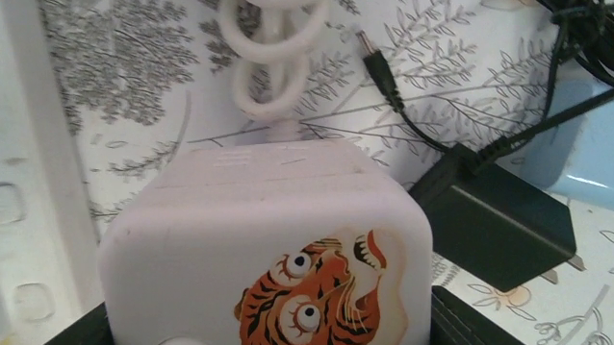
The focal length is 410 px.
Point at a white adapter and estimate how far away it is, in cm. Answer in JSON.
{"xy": [266, 250], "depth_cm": 6.8}
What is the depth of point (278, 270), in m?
0.069
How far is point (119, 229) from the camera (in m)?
0.069
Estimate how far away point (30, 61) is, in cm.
16.4
